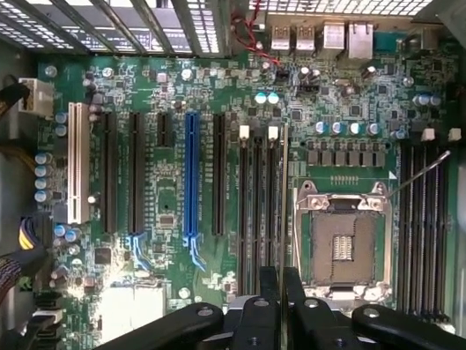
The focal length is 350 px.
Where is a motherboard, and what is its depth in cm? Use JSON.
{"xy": [165, 220], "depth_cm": 26.2}
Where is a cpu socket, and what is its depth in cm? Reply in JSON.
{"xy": [343, 243], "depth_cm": 26.7}
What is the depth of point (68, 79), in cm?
25.7
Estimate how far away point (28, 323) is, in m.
0.243
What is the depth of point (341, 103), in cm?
26.7
